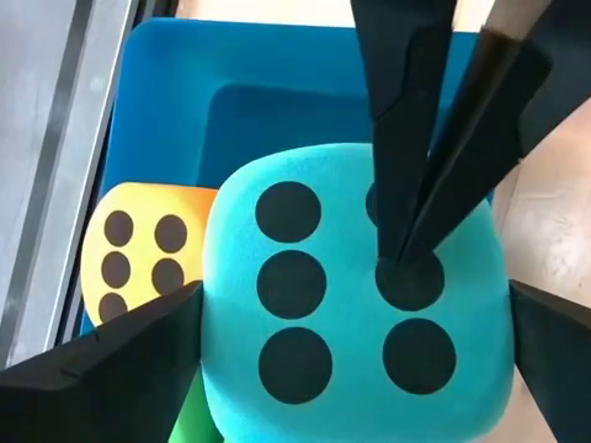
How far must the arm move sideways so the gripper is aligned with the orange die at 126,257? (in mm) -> 99 mm to the left
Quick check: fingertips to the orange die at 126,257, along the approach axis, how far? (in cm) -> 6.8 cm
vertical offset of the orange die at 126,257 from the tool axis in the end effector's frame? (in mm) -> 21 mm down
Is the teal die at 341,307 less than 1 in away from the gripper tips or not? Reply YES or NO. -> YES
